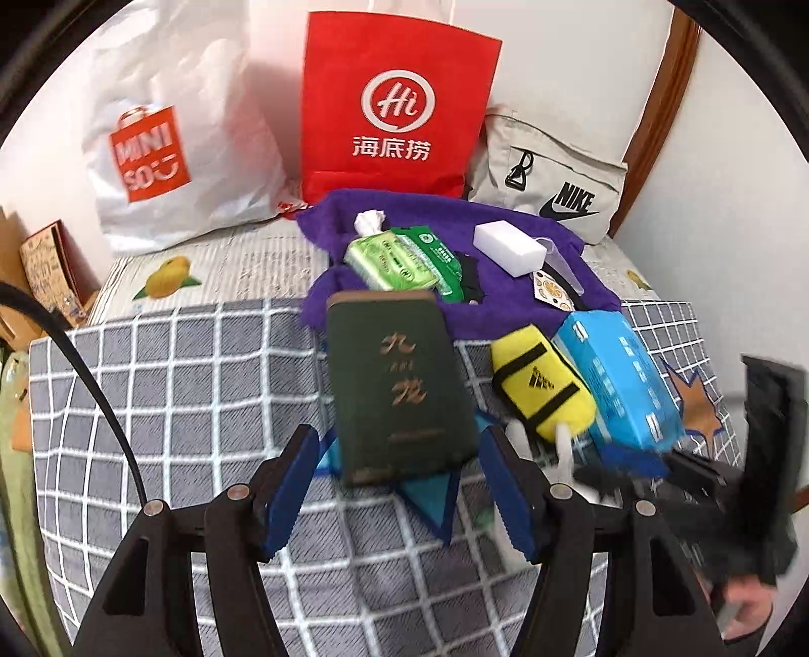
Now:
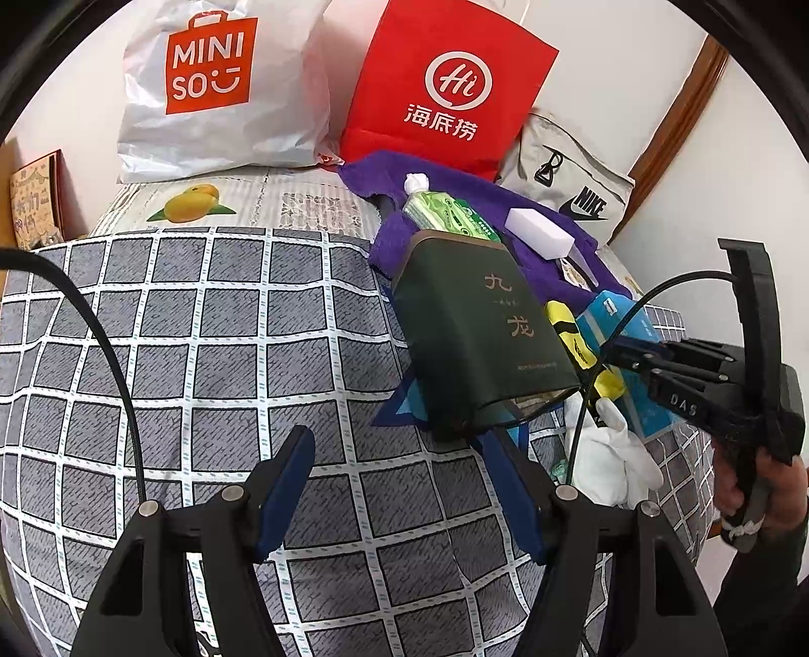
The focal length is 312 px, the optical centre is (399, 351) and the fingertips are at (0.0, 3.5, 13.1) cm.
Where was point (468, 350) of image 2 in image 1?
[346, 422]
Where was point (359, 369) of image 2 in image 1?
[288, 429]
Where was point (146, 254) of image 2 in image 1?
[129, 340]
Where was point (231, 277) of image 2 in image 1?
[192, 353]
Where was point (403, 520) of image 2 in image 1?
[316, 554]
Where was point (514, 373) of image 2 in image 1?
[388, 443]
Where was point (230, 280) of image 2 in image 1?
[191, 356]
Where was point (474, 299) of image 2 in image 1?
[365, 367]
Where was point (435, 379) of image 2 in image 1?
[340, 440]
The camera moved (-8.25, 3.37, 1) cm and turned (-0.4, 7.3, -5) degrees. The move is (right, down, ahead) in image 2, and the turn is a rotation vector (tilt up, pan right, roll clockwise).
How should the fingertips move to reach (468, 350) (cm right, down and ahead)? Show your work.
Same point in image 1: (346, 422)
Lens distortion: small
Without the rotation = (346, 422) rotated by (0.4, -7.3, 5) degrees = (298, 415)
Parallax in x = 298 - 468 = -170 px
Pixels from centre = 298 - 399 = -101 px
Depth = (focal length · move right - pixels from centre · move ahead) / parallax = (312 · (-8.25) - (-101) · 1) / (-170) = (-2574 - (-101)) / (-170) = -2473 / (-170) = 14.5 cm
Right of the camera = (x - centre x) · depth / focal length = (468 - 399) · 14.5 / 312 = 3.2 cm
Down from the camera = (y - centre y) · depth / focal length = (350 - 351) · 14.5 / 312 = 0.0 cm
Offset = (right, down, depth) - fingertips = (3.2, 0.0, 14.5) - (0.0, 3.5, 13.1) = (3.2, -3.5, 1.4) cm
Between the fingers? no
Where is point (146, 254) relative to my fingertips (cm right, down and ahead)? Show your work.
Same point in image 1: (129, 340)
Lens distortion: too large to triangulate
Depth ≈ 15.3 cm
Right of the camera ≈ -17.3 cm
Down from the camera ≈ -6.6 cm
Offset = (right, down, depth) - fingertips = (-17.3, -6.6, 15.3) - (0.0, 3.5, 13.1) = (-17.3, -10.1, 2.2) cm
Between the fingers? no
